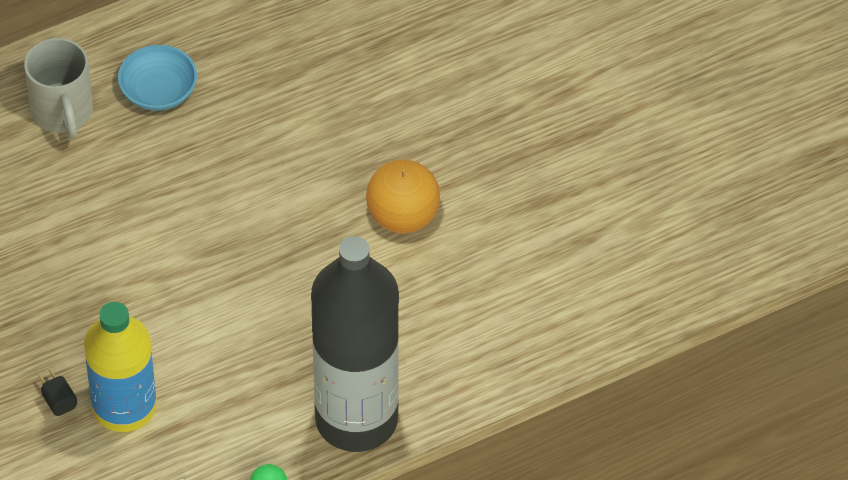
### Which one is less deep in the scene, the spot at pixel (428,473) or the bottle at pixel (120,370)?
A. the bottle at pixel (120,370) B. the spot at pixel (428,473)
A

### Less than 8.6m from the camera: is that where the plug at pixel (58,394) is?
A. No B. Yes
B

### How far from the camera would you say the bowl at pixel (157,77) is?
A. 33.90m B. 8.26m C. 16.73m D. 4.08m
D

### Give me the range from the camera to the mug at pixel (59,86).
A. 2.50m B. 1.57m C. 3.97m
C

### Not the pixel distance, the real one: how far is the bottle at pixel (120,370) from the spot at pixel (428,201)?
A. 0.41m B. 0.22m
A

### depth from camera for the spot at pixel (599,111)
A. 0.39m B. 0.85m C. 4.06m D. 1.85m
C

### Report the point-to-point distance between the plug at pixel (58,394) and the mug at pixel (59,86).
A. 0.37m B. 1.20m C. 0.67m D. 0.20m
A

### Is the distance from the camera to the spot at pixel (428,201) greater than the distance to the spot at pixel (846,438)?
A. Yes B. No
B

